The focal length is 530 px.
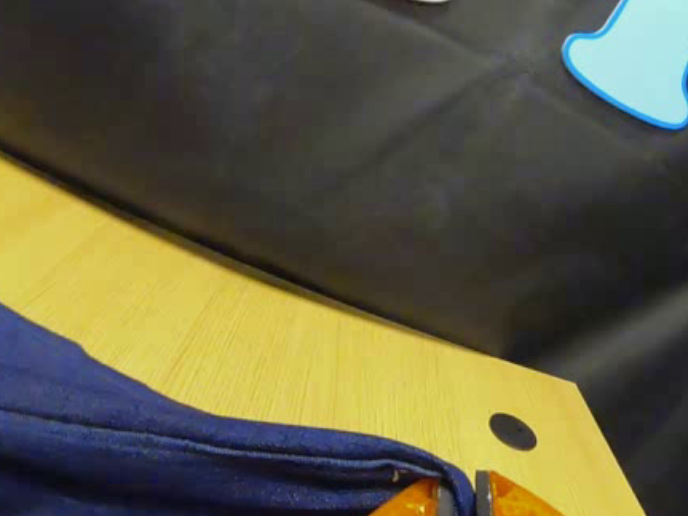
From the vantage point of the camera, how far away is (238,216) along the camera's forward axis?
478 mm

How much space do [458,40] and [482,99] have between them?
0.064 m

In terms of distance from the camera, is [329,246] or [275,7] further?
[329,246]

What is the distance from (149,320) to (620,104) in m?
0.487

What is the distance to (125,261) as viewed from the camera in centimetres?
46.9

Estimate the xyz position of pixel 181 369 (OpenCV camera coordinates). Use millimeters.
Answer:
(-130, 96, 376)

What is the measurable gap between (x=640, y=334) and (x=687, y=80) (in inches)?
15.84

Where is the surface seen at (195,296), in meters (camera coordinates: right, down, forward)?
(-0.143, 0.041, 0.473)

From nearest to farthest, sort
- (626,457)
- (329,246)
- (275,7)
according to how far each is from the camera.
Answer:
1. (275,7)
2. (329,246)
3. (626,457)

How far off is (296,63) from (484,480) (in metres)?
0.374

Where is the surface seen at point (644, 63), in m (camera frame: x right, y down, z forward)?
(0.279, -0.219, 0.397)

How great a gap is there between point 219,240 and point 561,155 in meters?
0.350

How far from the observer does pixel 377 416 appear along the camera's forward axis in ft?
1.388

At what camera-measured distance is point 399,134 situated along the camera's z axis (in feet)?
1.418

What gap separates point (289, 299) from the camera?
0.539m

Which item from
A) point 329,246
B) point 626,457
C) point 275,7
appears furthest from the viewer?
point 626,457

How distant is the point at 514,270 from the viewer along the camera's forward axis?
0.525 meters

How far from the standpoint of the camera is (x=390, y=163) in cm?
44.7

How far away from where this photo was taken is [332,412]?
1.323 ft

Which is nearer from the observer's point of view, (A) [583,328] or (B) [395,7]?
(B) [395,7]

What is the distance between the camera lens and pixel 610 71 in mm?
402

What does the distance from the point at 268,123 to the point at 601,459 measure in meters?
0.512

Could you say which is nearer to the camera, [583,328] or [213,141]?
[213,141]
